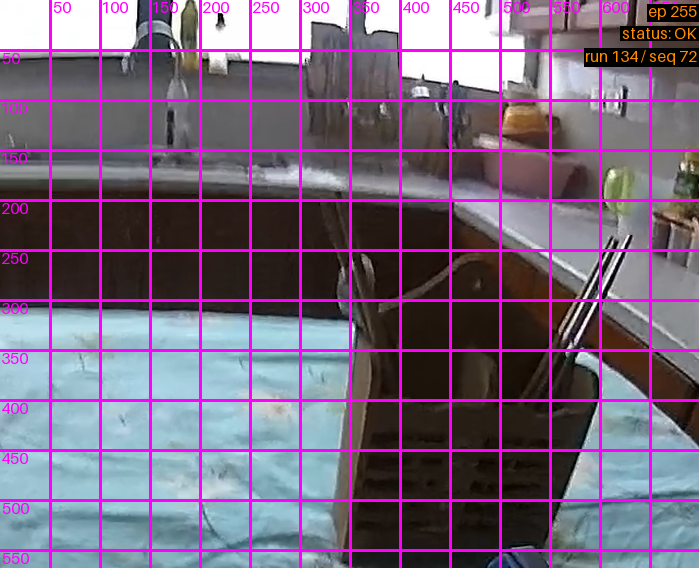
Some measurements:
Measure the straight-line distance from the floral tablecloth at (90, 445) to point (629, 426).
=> 0.53 metres
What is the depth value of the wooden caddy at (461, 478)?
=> 0.40 metres
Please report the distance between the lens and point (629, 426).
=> 0.66 metres
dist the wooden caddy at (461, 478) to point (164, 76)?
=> 1.87 metres
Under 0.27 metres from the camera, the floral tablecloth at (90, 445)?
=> No
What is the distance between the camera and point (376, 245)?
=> 1.66 metres
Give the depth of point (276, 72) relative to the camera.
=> 2.07 metres
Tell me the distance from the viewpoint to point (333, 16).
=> 2.24 metres
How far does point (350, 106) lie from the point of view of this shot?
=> 1.94 metres
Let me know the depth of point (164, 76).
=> 1.99 metres
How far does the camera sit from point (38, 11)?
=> 1.98 metres
